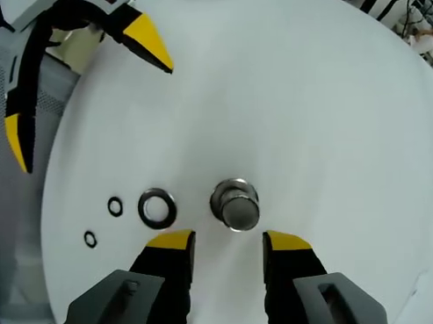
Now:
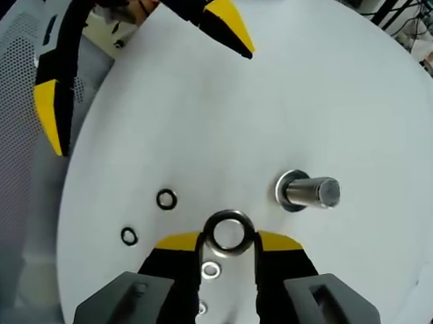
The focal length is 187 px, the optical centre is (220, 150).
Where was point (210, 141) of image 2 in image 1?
[154, 152]
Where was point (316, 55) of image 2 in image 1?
[279, 47]
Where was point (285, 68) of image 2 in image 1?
[239, 66]
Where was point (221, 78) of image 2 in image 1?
[168, 85]
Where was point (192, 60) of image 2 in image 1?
[143, 69]
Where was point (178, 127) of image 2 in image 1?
[127, 139]
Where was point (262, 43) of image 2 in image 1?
[215, 42]
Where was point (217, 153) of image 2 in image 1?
[160, 163]
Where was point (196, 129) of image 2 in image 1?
[142, 140]
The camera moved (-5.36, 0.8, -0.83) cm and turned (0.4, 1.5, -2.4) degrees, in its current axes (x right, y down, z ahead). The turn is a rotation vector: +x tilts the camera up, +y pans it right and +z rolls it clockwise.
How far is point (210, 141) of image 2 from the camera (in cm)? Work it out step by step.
Match in image 1: (154, 152)
Lens distortion: small
Corrected for the turn = (154, 152) rotated by (-0.4, -1.5, 2.4) degrees = (148, 150)
Shift in x = 148 - 210 = -62 px
Pixels from centre = 148 - 220 = -72 px
Depth = (focal length * move right - pixels from centre * move ahead) / shift = (187 * (-5.36) - (-72) * (-0.83)) / (-62) = (-1002.32 - 59.76) / (-62) = -1062.08 / (-62) = 17.1 cm
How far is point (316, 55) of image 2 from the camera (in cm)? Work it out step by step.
Match in image 1: (279, 47)
Lens distortion: too large to triangulate
Depth by eye: about 18.5 cm
